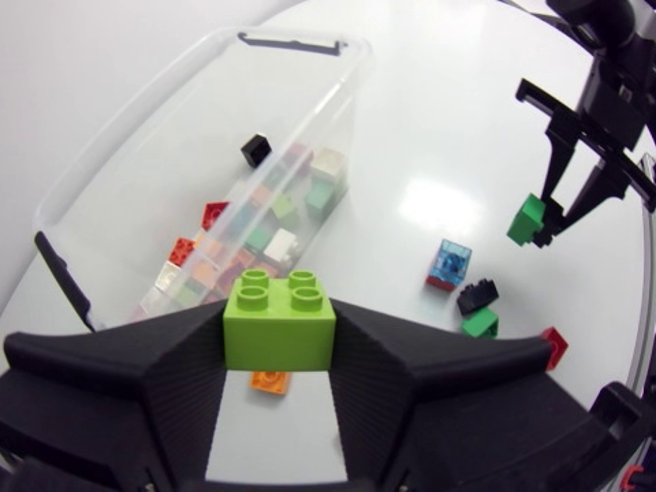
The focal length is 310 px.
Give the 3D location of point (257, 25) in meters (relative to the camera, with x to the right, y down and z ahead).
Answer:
(-0.155, -0.551, 0.617)

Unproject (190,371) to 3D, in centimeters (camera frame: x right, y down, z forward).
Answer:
(-3.0, 3.0, 6.2)

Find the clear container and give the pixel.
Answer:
[133, 130]

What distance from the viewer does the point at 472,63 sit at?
456 millimetres

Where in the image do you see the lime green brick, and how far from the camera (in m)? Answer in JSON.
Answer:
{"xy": [279, 317], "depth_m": 0.091}

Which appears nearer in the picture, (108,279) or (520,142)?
(108,279)

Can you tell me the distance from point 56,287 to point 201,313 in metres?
0.461

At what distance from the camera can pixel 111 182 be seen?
0.230 metres

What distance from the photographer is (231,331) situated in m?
0.090

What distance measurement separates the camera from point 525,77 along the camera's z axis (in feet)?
1.419

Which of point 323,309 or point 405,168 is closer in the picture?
point 323,309

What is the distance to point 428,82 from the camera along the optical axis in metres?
0.437

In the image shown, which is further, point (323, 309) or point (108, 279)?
point (108, 279)

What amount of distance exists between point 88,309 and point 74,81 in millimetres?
454

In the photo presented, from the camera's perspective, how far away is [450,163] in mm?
365

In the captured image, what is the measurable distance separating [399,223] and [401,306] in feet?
0.304

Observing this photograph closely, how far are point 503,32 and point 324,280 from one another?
70.5cm

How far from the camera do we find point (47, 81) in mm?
277

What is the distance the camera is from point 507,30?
1.689ft
